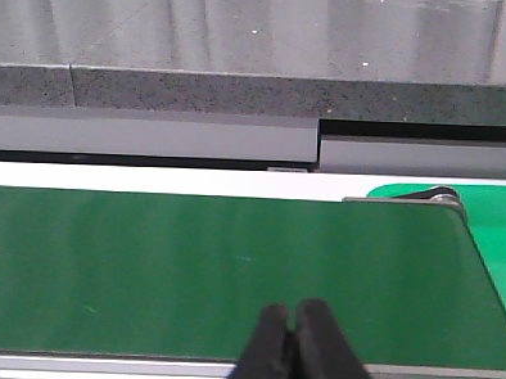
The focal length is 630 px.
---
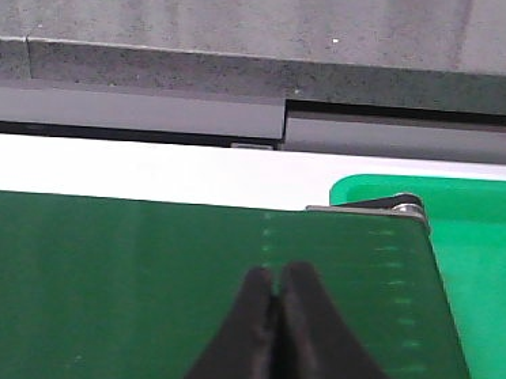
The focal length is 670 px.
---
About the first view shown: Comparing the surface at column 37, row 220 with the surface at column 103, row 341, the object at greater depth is the surface at column 37, row 220.
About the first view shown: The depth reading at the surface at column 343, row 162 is 0.603 m.
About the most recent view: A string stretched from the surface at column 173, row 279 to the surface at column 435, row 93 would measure 0.320 m.
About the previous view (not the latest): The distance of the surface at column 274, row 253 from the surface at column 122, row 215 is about 0.098 m.
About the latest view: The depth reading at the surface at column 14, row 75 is 0.579 m.
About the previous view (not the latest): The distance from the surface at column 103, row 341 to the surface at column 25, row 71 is 0.355 m.
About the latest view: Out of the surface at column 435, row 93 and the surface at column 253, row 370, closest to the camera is the surface at column 253, row 370.
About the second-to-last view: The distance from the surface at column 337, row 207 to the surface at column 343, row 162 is 0.215 m.
